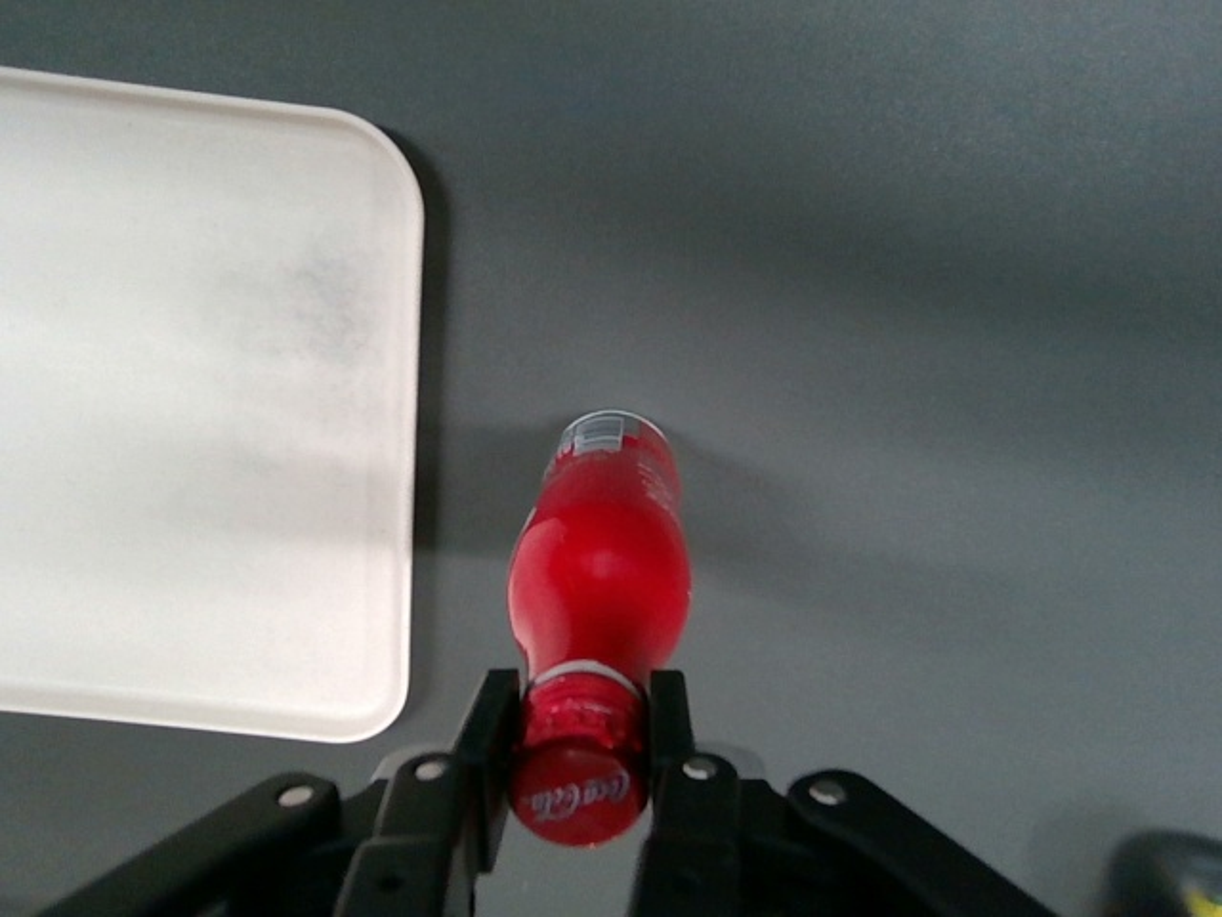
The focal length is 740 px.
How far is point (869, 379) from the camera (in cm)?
29.5
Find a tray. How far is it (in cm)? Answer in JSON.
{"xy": [210, 253], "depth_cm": 27.9}
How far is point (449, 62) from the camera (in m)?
0.260
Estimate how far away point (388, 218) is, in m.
0.275
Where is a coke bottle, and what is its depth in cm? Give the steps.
Position in the image: (600, 577)
Opposite edges: (512, 628), (682, 628)
Apparent span = 682 - 512 = 170 px
Physical span: about 4.3 cm
Distance from the camera = focal length * physical span / apparent span = 740 * 4.3 / 170 = 18.7 cm
